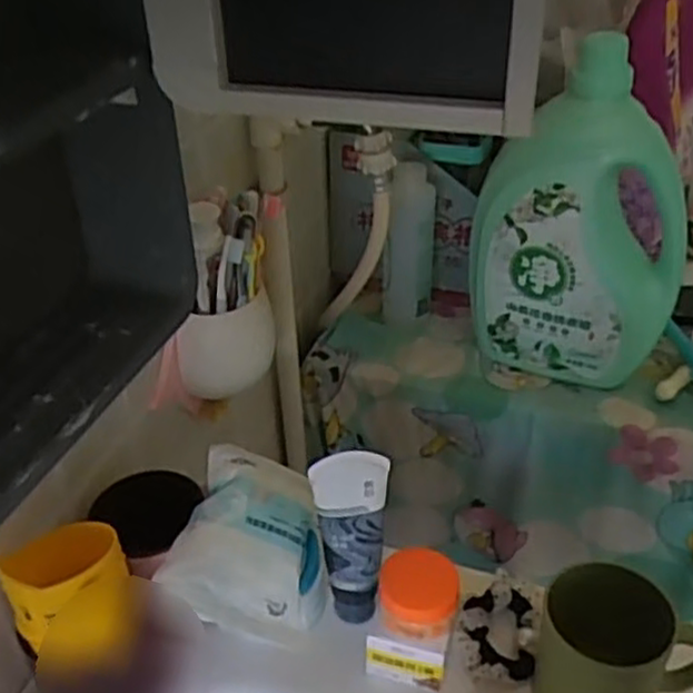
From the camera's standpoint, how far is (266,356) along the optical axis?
0.749 metres

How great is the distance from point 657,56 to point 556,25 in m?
0.116

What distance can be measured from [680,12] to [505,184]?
0.422 meters

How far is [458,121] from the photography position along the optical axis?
16.98 inches

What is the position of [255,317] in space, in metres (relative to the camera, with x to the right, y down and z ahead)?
(-0.082, -0.026, 0.722)

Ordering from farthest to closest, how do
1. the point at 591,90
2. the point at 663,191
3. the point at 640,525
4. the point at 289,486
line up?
the point at 640,525, the point at 663,191, the point at 591,90, the point at 289,486

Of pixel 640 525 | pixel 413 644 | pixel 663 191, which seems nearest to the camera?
pixel 413 644

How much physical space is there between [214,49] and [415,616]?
15.66 inches

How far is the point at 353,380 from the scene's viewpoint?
961 mm

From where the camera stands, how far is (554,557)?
983 millimetres

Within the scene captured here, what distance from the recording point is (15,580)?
50.7 centimetres

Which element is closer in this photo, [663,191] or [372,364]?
[663,191]

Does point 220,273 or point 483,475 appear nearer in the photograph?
point 220,273

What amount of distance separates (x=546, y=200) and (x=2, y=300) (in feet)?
1.748

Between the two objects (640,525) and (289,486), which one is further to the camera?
(640,525)

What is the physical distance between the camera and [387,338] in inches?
41.06

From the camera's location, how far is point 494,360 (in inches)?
37.87

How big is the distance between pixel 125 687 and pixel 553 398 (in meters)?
0.541

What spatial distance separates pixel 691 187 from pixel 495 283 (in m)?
0.506

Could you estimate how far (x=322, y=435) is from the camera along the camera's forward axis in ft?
3.295

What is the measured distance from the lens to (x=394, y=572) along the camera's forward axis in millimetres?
590

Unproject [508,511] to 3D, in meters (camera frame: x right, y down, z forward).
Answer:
(0.198, 0.201, 0.987)

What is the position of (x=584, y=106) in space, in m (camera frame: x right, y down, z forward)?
(0.227, -0.229, 0.766)
